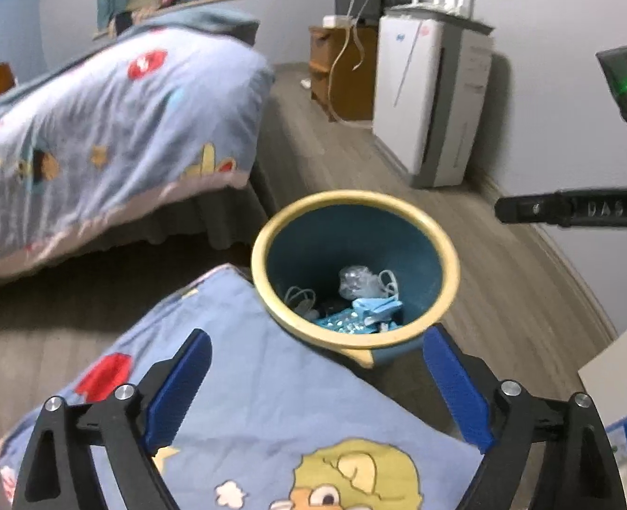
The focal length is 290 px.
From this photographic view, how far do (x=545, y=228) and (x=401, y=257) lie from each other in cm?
60.5

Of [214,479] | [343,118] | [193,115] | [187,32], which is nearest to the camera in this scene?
[214,479]

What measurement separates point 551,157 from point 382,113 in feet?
2.117

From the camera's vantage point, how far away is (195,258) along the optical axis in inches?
28.03

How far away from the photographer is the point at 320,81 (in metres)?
1.337

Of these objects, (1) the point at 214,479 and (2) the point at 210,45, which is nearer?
(1) the point at 214,479

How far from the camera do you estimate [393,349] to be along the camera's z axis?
0.885ft

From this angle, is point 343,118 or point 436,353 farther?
point 343,118

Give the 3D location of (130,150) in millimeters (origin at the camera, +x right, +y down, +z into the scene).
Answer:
(-291, -164, 370)

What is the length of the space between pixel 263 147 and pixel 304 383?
1.079m

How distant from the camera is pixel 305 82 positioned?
1.969 metres

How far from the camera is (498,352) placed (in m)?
0.515

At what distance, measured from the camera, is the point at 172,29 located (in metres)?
0.419

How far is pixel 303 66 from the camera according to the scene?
8.030ft

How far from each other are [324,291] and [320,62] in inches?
51.81

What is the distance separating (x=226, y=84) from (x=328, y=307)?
1.312 ft

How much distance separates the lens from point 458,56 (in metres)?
0.605

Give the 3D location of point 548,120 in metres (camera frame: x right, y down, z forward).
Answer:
(0.663, -0.381, 0.547)

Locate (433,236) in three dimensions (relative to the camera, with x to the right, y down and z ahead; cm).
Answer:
(16.8, -2.6, 38.1)

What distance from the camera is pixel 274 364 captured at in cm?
28.5

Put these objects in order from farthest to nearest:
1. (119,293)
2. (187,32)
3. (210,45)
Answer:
(119,293), (187,32), (210,45)

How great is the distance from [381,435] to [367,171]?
925 millimetres

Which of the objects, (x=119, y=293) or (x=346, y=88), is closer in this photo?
(x=119, y=293)
